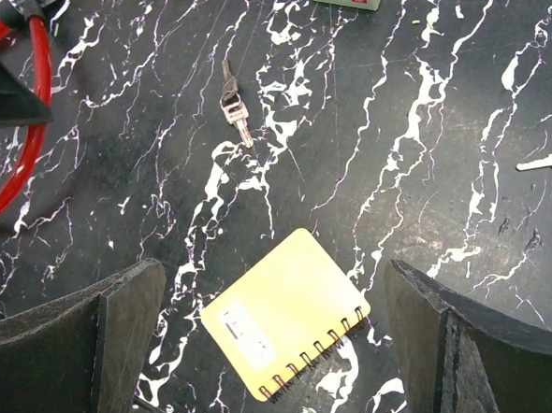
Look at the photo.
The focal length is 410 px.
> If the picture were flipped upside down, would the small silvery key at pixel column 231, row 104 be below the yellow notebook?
Yes.
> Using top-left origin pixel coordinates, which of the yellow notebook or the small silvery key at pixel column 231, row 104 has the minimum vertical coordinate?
The small silvery key.
